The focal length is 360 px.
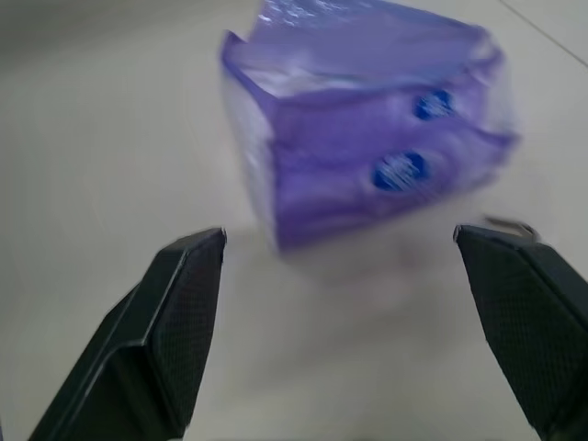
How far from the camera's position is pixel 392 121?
160 millimetres

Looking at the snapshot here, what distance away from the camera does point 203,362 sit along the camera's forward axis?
0.262ft

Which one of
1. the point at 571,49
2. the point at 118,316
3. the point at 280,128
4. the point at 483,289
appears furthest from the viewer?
the point at 571,49

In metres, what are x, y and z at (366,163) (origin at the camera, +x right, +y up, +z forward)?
(0.033, 0.025, 0.158)

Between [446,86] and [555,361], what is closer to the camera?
[555,361]

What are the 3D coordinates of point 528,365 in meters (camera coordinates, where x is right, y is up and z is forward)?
(0.047, -0.028, 0.071)

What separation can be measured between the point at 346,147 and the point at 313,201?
0.092 ft

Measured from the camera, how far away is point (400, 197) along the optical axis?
16.3cm

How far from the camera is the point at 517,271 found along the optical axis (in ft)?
0.24

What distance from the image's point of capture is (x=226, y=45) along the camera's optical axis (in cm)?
15.6

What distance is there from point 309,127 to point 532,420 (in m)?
0.12

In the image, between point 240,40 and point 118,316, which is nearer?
point 118,316

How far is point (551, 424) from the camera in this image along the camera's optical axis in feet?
0.21

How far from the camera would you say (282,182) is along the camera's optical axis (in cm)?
14.7

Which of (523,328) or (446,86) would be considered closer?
(523,328)

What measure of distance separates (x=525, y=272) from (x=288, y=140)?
98mm

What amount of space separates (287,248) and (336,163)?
0.04 metres

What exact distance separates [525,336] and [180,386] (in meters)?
0.07

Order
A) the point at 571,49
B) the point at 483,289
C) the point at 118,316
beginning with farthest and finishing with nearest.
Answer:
the point at 571,49 > the point at 483,289 > the point at 118,316

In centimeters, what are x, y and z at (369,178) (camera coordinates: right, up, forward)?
(3.4, 1.8, 15.7)

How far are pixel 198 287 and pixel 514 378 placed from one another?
69mm

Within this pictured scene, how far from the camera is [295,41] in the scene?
164 millimetres

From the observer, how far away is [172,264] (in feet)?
0.24
